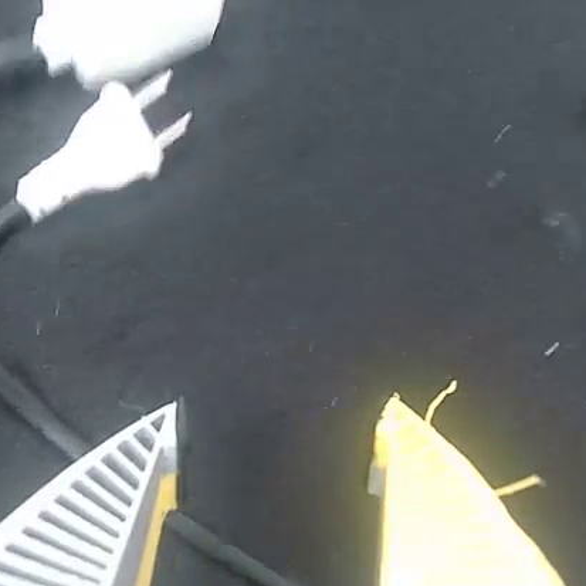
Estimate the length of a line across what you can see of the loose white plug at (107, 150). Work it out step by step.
True size: about 2.2 cm
Edges: (77, 123), (139, 179)
Size in the image = sqrt((139 - 77)^2 + (179 - 123)^2) = 84 px
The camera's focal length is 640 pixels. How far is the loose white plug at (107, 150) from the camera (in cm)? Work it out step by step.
Distance = focal length * true size / size in the image = 640 * 2.2 / 84 = 16.8 cm
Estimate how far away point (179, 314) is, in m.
0.186
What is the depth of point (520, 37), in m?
0.258
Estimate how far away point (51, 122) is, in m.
0.192
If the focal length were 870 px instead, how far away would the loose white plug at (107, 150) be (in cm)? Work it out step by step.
Distance = focal length * true size / size in the image = 870 * 2.2 / 84 = 22.8 cm
